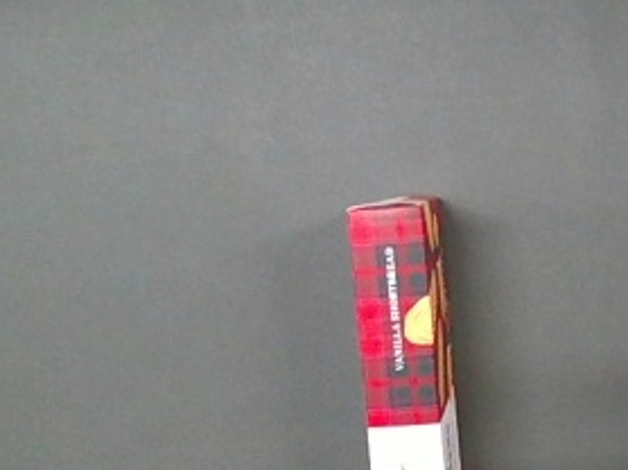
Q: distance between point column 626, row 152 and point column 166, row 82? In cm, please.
It's about 28.3 centimeters.

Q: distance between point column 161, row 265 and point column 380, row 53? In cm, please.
It's about 19.0 centimeters.

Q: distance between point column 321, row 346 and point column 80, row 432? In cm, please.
It's about 17.1 centimeters.

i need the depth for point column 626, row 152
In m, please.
0.515 meters or so.

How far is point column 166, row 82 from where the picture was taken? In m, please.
Around 0.569 meters.

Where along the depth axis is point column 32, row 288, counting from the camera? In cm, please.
Depth: 59.8 centimeters.

